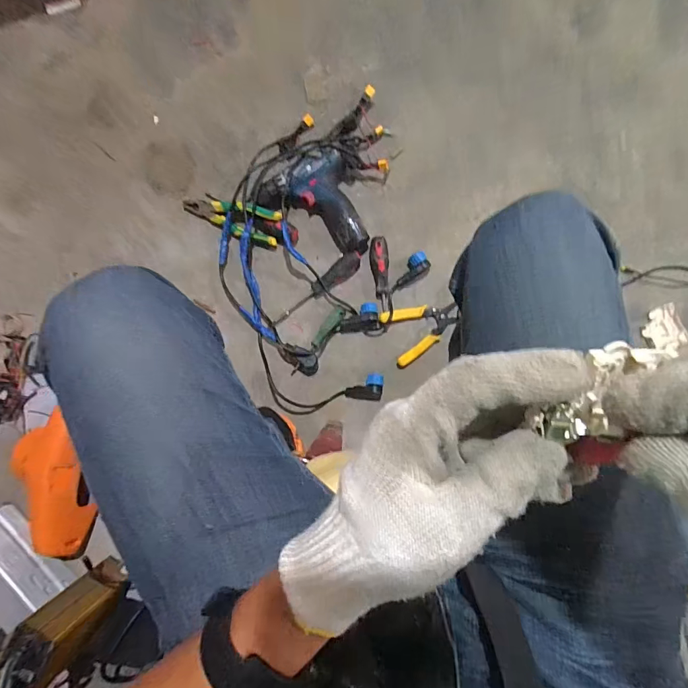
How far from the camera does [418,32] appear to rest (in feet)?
2.525

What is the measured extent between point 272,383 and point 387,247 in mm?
336

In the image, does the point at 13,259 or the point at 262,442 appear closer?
the point at 262,442

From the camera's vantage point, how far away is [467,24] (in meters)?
0.751

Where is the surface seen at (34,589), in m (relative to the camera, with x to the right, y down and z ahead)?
(-0.553, 0.438, 0.749)

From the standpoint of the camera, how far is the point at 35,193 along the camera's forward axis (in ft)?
2.867

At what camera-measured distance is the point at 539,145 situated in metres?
0.750

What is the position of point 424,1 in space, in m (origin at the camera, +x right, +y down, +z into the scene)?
(0.145, -0.615, 0.754)

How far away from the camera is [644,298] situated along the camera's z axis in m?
0.756

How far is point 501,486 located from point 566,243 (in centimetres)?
19.0

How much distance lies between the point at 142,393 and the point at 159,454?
0.044m

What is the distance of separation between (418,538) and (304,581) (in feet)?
0.212

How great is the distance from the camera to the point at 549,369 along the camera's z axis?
17.9cm

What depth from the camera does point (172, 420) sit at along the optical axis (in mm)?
297

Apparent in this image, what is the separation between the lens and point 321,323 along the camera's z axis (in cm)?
79.1

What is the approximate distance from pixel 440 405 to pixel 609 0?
949 mm

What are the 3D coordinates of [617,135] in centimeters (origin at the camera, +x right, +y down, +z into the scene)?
(48.8, -37.3, 74.9)

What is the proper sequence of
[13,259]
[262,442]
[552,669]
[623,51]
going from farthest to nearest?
[13,259]
[623,51]
[262,442]
[552,669]

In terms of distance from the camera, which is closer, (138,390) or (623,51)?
(138,390)

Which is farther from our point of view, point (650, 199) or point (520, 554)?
point (650, 199)

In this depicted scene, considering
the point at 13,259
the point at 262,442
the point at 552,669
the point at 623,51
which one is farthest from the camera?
the point at 13,259

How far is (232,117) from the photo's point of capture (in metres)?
0.824

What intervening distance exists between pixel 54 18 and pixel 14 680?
119.9 cm
